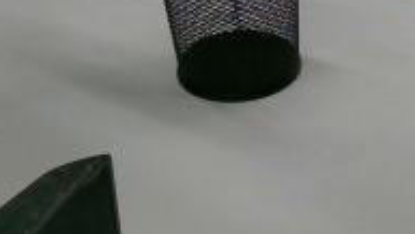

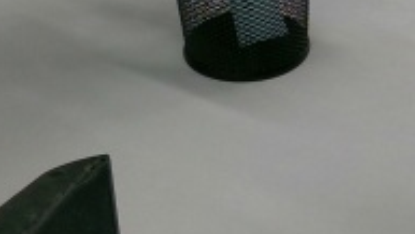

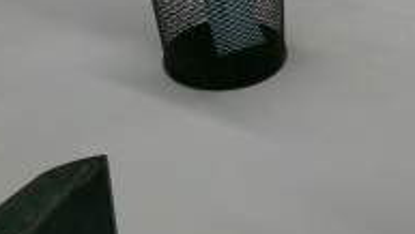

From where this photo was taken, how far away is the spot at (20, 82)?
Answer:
Approx. 12.9 inches
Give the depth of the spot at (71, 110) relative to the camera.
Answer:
Approx. 11.6 inches
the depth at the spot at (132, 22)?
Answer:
Approx. 15.0 inches
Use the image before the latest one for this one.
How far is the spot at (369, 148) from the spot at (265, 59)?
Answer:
Approx. 3.4 inches
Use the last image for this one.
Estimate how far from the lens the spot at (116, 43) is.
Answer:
Approx. 13.9 inches
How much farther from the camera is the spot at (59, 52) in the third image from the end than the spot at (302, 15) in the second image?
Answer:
3.6 inches
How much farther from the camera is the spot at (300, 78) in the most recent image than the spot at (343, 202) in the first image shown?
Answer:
3.2 inches
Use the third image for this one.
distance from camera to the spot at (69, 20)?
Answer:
Approx. 15.6 inches
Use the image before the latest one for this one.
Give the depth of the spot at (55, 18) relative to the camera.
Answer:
Approx. 15.0 inches
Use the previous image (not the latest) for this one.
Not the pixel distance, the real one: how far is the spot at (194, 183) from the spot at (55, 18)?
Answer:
Approx. 8.6 inches
